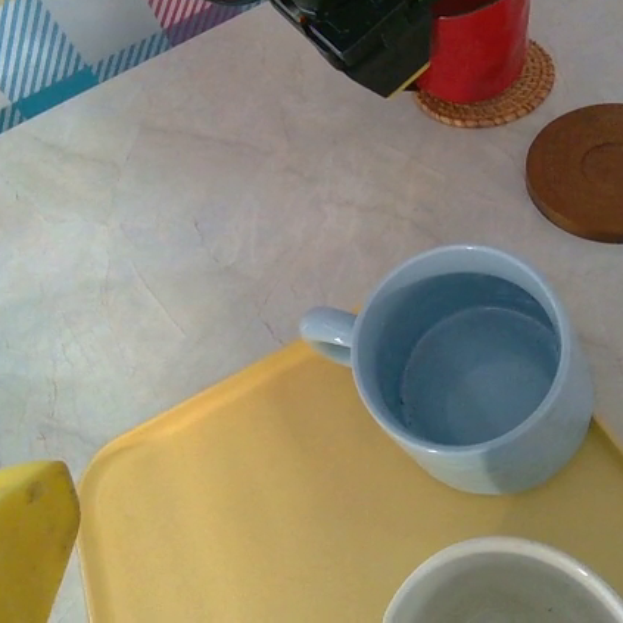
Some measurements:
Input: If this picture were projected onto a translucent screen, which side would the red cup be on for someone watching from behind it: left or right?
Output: left
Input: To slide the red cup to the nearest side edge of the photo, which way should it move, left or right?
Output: right
